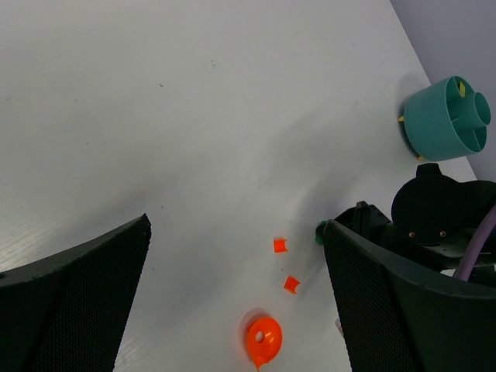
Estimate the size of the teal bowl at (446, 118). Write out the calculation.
Physical span ≈ 13.8 cm
Edge pixels: (434, 84), (460, 156)
Span in pixels = √((460 − 434)² + (156 − 84)²) = 77 px
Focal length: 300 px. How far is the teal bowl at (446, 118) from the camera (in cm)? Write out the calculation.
Distance from the camera = focal length × physical span / span in pixels = 300 × 13.8 / 77 = 53.8 cm
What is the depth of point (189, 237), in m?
0.335
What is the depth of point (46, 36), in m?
0.295
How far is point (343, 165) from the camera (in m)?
0.488
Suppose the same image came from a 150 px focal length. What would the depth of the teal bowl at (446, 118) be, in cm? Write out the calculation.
Distance from the camera = focal length × physical span / span in pixels = 150 × 13.8 / 77 = 26.9 cm
